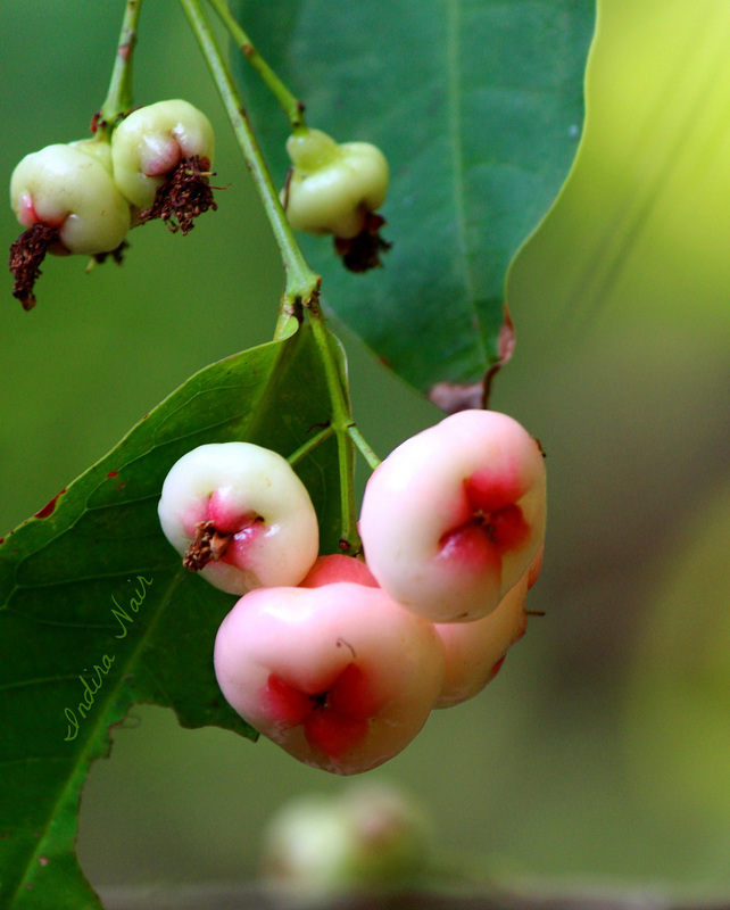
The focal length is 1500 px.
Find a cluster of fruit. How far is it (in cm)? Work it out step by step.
Position in the image: (378, 609)
Endpoints: (214, 653), (545, 510)
Size in pixels = sqrt((545 - 214)**2 + (653 - 510)**2) = 361 px
True size ~ 4.9 cm
Depth = focal length * true size / size in pixels = 1500 * 4.9 / 361 = 20.4 cm
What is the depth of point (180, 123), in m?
0.244
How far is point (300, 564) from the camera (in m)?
0.213
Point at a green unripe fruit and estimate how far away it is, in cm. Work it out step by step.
Position in the image: (333, 184)
Endpoints: (287, 146), (368, 214)
Size in pixels = sqrt((368 - 287)**2 + (214 - 146)**2) = 106 px
True size ~ 1.9 cm
Depth = focal length * true size / size in pixels = 1500 * 1.9 / 106 = 26.9 cm
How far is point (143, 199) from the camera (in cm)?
24.9
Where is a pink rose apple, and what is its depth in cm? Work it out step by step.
Position in the image: (330, 671)
Endpoints: (216, 642), (434, 698)
Size in pixels = sqrt((434 - 216)**2 + (698 - 642)**2) = 225 px
True size ~ 3.1 cm
Depth = focal length * true size / size in pixels = 1500 * 3.1 / 225 = 20.7 cm
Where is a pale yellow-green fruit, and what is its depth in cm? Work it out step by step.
Position in the image: (71, 198)
Endpoints: (21, 160), (124, 237)
Size in pixels = sqrt((124 - 21)**2 + (237 - 160)**2) = 129 px
True size ~ 2.1 cm
Depth = focal length * true size / size in pixels = 1500 * 2.1 / 129 = 24.4 cm
